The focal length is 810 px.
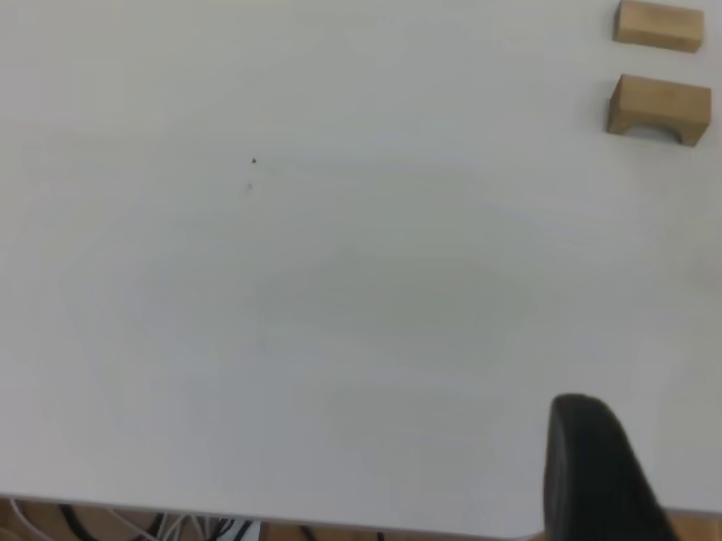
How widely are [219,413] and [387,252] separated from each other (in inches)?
5.78

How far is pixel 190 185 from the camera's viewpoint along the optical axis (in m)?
0.56

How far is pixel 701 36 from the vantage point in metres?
0.59

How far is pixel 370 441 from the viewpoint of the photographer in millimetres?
472

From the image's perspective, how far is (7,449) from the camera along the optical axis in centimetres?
47.7

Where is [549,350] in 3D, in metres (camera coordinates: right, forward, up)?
(0.116, 0.494, -0.049)

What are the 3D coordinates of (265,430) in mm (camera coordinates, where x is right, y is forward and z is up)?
(-56, 477, -94)

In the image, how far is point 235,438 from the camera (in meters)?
0.47

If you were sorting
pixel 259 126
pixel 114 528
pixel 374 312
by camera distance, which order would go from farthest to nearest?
1. pixel 114 528
2. pixel 259 126
3. pixel 374 312

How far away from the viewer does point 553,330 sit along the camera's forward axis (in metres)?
0.50

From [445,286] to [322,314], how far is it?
80mm

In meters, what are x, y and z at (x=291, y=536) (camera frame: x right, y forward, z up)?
(-0.119, 1.400, -0.457)

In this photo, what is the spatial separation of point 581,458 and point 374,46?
542 mm

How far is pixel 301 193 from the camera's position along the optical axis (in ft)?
1.80

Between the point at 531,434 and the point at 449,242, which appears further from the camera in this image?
the point at 449,242

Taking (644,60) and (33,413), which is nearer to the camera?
(33,413)

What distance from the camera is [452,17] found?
2.023 feet

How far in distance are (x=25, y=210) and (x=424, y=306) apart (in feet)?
0.90

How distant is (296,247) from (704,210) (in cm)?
27.3

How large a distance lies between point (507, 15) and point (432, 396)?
0.31m

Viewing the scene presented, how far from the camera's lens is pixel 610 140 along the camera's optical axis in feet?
1.85

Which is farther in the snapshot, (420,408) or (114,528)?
(114,528)

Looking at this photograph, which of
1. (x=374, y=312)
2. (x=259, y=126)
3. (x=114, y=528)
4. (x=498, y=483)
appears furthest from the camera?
(x=114, y=528)
